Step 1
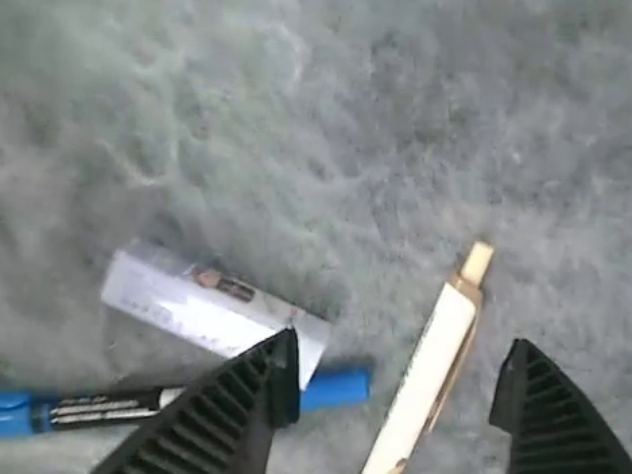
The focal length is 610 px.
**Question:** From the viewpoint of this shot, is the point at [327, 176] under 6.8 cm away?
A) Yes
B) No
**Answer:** B

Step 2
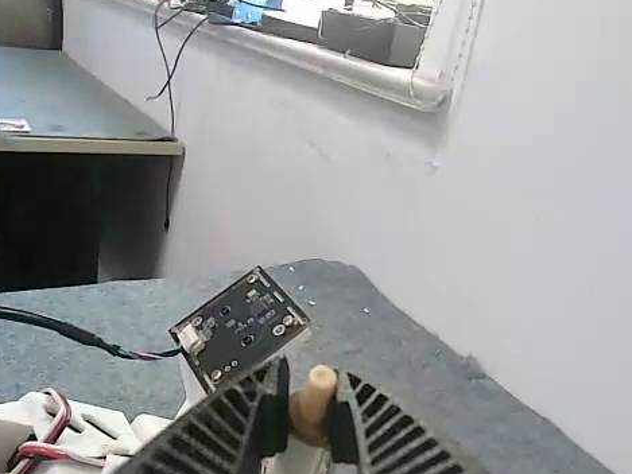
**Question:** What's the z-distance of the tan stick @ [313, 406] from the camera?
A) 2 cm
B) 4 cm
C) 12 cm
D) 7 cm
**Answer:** C

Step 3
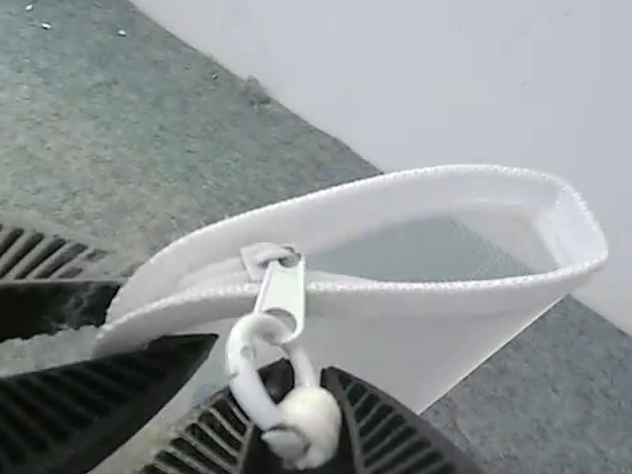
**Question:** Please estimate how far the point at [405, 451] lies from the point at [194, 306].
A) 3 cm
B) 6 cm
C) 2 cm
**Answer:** B

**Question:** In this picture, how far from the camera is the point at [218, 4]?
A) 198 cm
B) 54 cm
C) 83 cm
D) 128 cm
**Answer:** B

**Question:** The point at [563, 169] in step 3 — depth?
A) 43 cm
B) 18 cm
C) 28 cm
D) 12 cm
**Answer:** A

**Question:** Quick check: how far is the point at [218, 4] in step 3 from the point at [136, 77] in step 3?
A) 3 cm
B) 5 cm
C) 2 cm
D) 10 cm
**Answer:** D

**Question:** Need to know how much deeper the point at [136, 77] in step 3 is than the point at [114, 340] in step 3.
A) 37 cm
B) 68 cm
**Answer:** A

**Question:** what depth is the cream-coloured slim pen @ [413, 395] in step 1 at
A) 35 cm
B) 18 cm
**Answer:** B

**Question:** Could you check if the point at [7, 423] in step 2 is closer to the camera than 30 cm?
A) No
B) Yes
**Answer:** B

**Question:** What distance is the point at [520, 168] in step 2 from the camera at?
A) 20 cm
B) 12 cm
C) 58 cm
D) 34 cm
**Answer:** C

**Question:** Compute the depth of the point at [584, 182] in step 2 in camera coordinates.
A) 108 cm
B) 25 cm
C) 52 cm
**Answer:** C

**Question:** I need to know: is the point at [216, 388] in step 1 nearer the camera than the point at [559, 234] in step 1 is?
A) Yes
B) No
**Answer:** A

